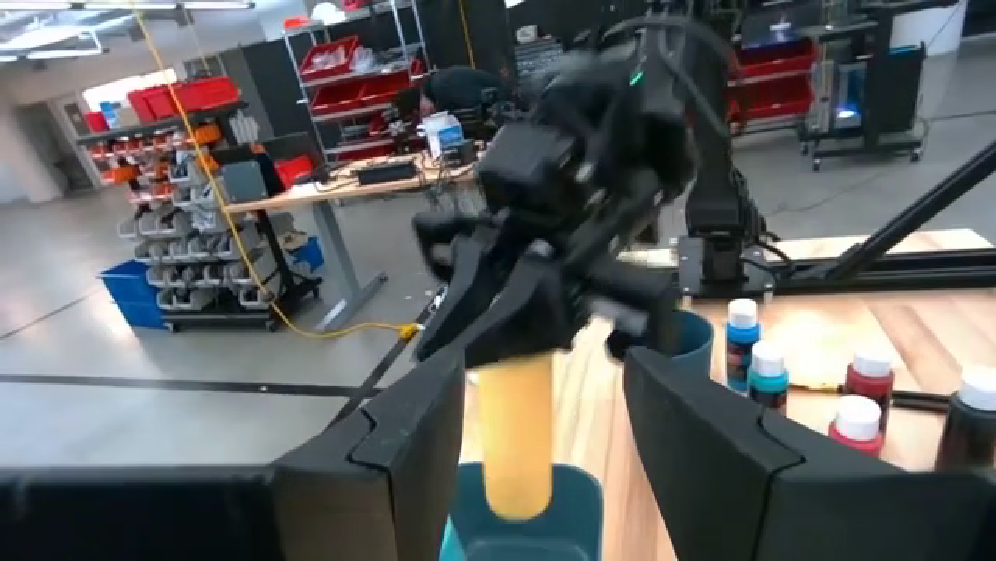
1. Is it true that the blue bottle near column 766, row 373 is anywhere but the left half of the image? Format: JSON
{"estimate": "yes"}
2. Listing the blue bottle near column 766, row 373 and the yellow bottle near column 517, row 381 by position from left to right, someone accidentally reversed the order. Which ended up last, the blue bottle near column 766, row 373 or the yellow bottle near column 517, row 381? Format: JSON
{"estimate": "the yellow bottle"}
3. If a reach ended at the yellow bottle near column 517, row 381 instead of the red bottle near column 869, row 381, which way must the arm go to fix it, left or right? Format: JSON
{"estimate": "right"}
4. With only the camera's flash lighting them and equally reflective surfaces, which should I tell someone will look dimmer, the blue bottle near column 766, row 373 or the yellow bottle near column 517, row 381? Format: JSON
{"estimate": "the blue bottle"}
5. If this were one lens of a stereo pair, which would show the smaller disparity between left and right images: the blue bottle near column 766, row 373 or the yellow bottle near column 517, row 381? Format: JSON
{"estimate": "the blue bottle"}
